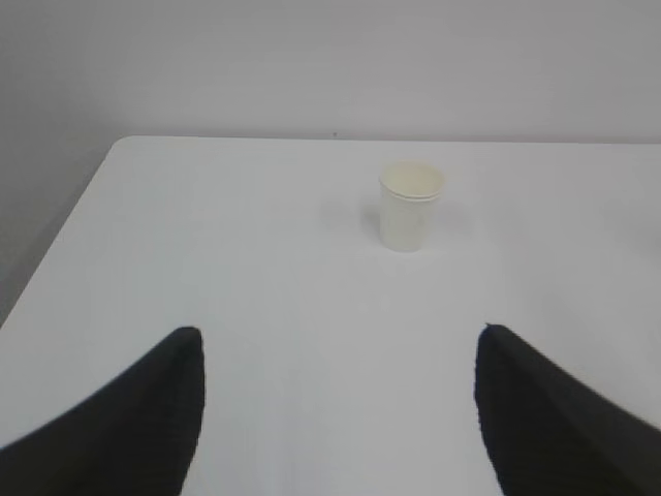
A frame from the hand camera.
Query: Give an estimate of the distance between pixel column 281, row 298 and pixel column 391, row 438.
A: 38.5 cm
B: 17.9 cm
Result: B
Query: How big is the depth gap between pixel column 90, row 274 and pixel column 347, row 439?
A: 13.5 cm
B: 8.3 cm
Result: A
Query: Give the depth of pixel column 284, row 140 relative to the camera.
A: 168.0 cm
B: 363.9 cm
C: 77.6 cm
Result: C
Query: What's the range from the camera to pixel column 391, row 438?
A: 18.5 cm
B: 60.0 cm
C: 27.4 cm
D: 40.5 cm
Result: D
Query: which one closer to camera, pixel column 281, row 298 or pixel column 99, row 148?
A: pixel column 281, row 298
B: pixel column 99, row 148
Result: A
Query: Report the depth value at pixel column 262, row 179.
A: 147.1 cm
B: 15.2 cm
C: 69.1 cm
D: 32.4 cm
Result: C
